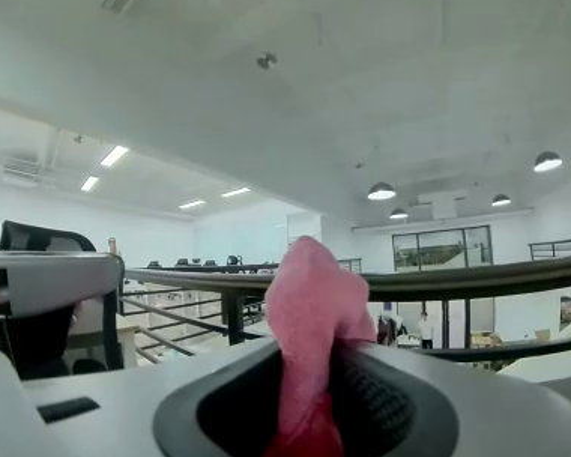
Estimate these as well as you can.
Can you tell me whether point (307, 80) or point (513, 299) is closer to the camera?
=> Point (307, 80).
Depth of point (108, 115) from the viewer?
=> ~1.78 m.
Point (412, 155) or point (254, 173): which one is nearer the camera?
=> Point (254, 173).
